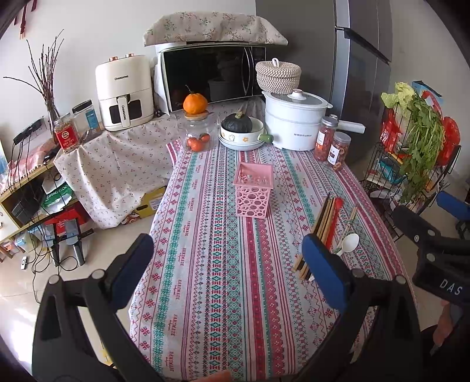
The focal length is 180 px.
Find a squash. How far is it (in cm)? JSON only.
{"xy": [237, 122], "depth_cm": 56.9}
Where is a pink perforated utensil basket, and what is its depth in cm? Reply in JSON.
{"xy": [255, 186], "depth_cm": 33.7}
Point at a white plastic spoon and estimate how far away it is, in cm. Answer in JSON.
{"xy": [350, 243], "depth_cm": 31.2}
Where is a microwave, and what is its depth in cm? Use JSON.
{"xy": [219, 70], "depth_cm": 61.6}
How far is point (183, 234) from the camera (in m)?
0.375
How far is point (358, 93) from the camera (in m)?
0.616
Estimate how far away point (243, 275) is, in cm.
30.1
